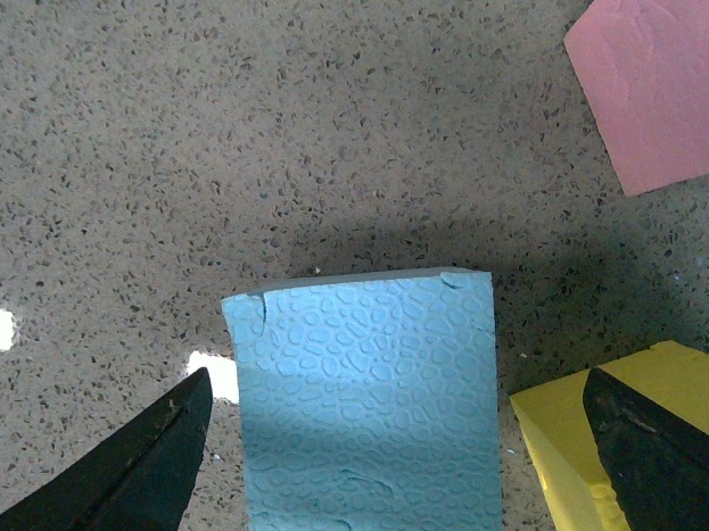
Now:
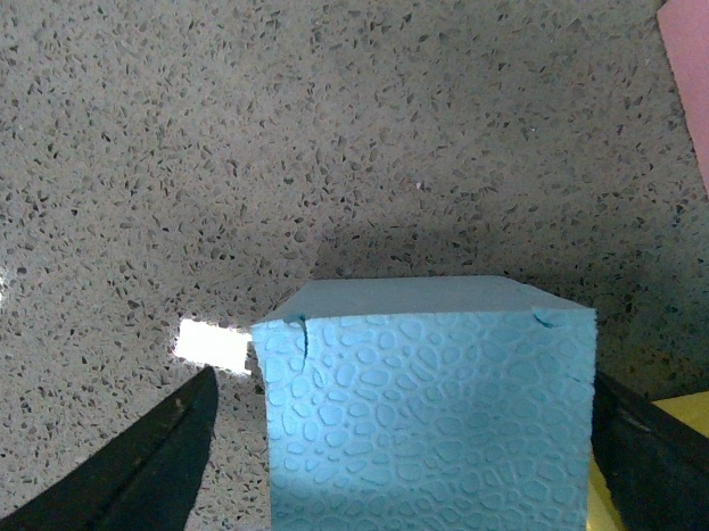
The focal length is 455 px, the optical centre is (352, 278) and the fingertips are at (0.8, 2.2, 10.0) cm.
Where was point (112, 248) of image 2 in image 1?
[116, 260]
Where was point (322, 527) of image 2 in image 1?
[284, 462]
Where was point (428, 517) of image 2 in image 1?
[370, 450]
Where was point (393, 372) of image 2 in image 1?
[334, 331]
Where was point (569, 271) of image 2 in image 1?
[509, 259]
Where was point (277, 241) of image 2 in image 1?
[256, 247]
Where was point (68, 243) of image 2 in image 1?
[79, 258]
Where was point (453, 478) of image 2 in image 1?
[388, 416]
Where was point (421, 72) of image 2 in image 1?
[371, 99]
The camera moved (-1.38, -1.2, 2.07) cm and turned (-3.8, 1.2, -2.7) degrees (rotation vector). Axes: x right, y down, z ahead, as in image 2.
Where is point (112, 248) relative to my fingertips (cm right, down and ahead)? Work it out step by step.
Match in image 1: (116, 260)
Lens distortion: small
Without the rotation = (116, 260) rotated by (3.8, -1.2, 2.7) degrees = (104, 218)
Disparity in y = 218 - 248 = -30 px
Pixels from centre = 218 - 278 = -60 px
Depth = (focal length · move down - pixels from centre · move ahead) / disparity = (455 · (-1.2) - (-60) · 2.07) / (-30) = (-546 - (-124.2)) / (-30) = -421.8 / (-30) = 14.1 cm
Right of the camera = (x - centre x) · depth / focal length = (112 - 352) · 14.1 / 455 = -7.4 cm
Down from the camera = (y - centre y) · depth / focal length = (248 - 278) · 14.1 / 455 = -0.9 cm
From the fingertips = (right, down, depth) - fingertips = (-7.4, -0.9, 14.1) - (0.8, 2.2, 10.0) = (-8.2, -3.1, 4.1) cm
Between the fingers? no
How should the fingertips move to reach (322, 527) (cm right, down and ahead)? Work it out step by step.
Match in image 1: (284, 462)
Lens distortion: small
Without the rotation = (284, 462) rotated by (3.8, -1.2, 2.7) degrees = (268, 425)
Disparity in y = 425 - 527 = -102 px
Pixels from centre = 425 - 278 = 147 px
Depth = (focal length · move down - pixels from centre · move ahead) / disparity = (455 · (-1.2) - 147 · 2.07) / (-102) = (-546 - 304.29) / (-102) = -850.29 / (-102) = 8.3 cm
Right of the camera = (x - centre x) · depth / focal length = (322 - 352) · 8.3 / 455 = -0.5 cm
Down from the camera = (y - centre y) · depth / focal length = (527 - 278) · 8.3 / 455 = 4.5 cm
From the fingertips = (right, down, depth) - fingertips = (-0.5, 4.5, 8.3) - (0.8, 2.2, 10.0) = (-1.3, 2.3, -1.7) cm
Between the fingers? maybe
